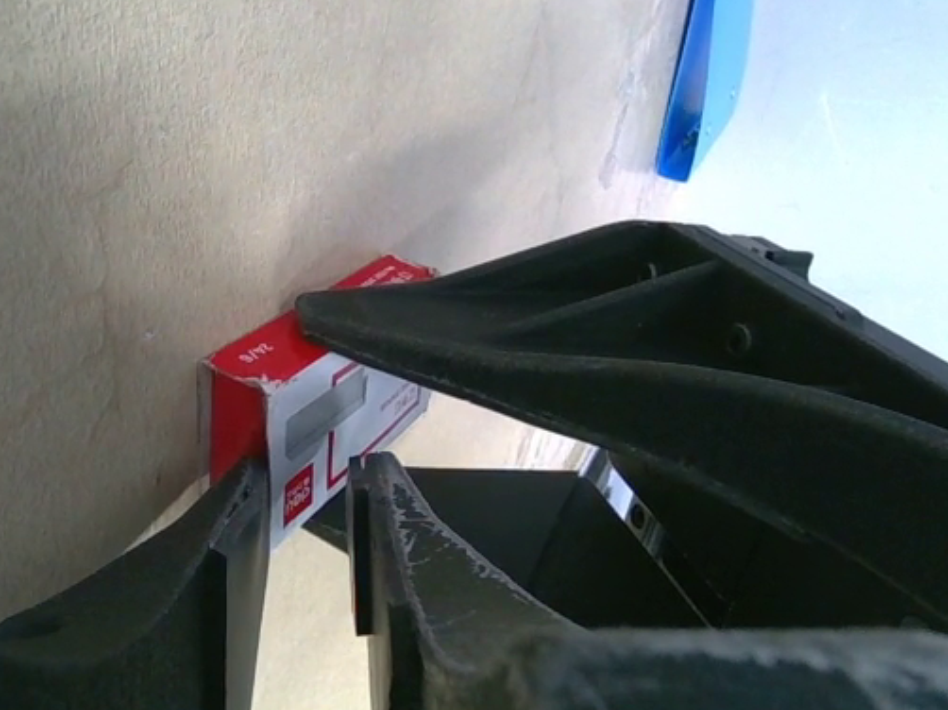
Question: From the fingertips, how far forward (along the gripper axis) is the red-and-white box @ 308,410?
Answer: 1.0 centimetres

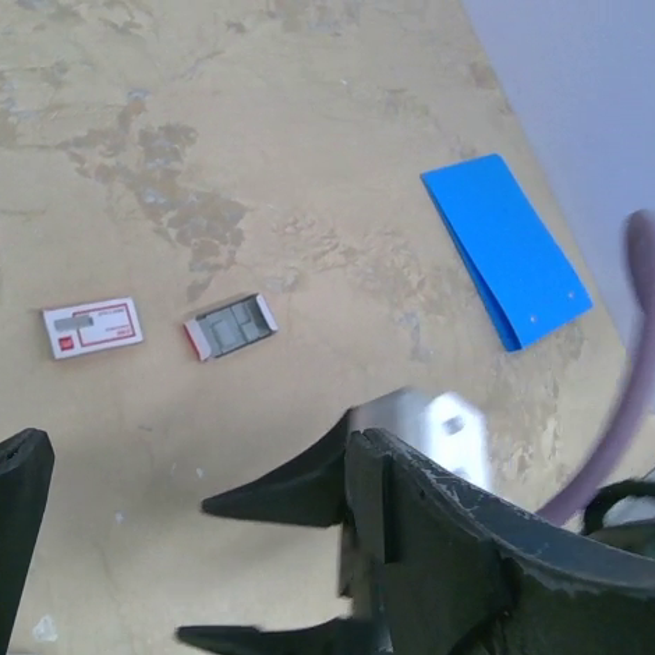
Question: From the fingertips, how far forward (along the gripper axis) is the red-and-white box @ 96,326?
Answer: 22.7 centimetres

